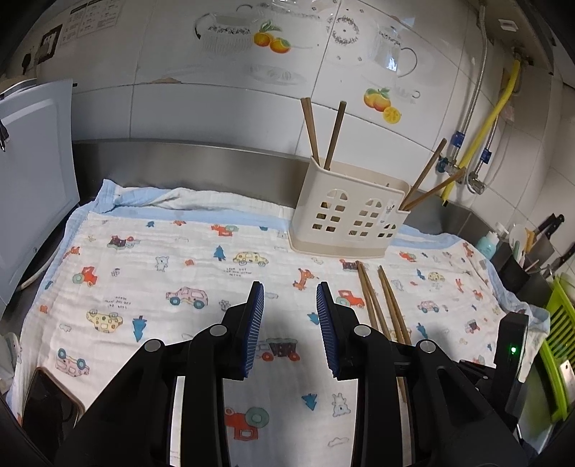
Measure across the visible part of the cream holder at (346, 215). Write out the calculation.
Actual span ≈ 15.4 cm
Edge pixels: (339, 256), (362, 168)
Span in the image = √((362 − 339)² + (256 − 168)²) = 91 px
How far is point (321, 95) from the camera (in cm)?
34.3
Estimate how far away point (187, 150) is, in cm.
33.6
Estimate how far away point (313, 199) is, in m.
0.305
